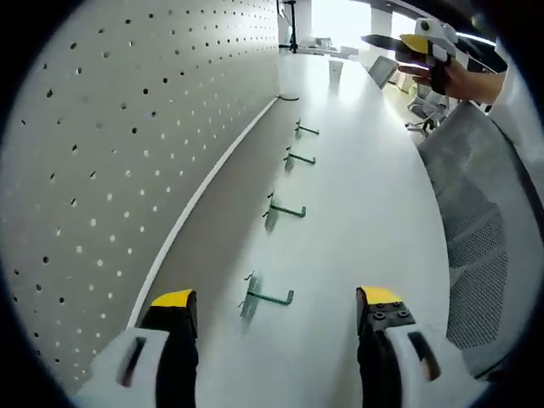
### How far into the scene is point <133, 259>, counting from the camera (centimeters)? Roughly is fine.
It's about 13 centimeters away.

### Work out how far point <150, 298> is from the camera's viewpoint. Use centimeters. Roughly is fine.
Roughly 15 centimeters from the viewpoint.

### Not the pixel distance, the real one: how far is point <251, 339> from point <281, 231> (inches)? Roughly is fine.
Approximately 5 inches.

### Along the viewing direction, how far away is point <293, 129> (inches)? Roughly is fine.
Roughly 12 inches.

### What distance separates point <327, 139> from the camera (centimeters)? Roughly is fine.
Roughly 29 centimeters from the viewpoint.

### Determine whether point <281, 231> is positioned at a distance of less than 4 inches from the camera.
Nope

